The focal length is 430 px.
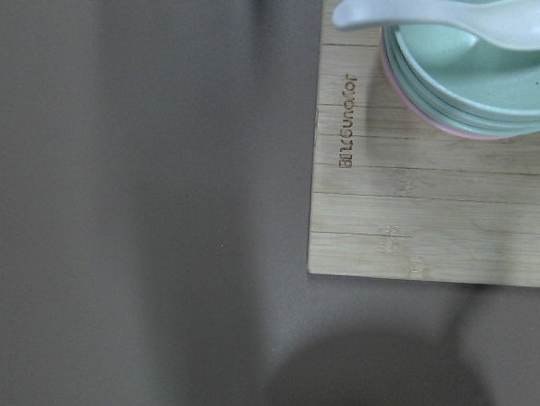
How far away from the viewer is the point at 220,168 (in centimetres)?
34.7

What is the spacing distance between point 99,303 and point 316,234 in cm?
19.2

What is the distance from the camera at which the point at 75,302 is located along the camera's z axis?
36.4 cm

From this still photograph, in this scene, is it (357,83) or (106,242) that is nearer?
(357,83)

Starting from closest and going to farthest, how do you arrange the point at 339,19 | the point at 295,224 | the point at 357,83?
the point at 339,19 → the point at 357,83 → the point at 295,224

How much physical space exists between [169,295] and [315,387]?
0.470 feet

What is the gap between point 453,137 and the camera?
0.32m

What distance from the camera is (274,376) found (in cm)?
35.6

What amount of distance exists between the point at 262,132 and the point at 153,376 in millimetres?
225

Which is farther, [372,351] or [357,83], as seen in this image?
[372,351]

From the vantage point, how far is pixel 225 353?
357 millimetres

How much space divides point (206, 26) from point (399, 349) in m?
0.30

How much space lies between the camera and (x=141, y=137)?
0.35 m

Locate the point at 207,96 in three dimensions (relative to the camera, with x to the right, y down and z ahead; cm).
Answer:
(-5.0, -8.5, 34.4)

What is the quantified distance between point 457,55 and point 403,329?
21.1 cm

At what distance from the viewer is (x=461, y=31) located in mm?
266

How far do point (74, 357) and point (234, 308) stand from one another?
0.479ft

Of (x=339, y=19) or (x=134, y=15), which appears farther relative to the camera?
(x=134, y=15)

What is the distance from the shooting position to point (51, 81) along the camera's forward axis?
1.156 feet

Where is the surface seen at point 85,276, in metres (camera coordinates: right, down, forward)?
(-0.155, 0.062, 0.361)

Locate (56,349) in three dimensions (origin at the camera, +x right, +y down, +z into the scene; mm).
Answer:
(-184, 126, 368)

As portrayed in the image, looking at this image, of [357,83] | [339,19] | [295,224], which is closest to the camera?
[339,19]

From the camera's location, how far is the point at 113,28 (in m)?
0.35
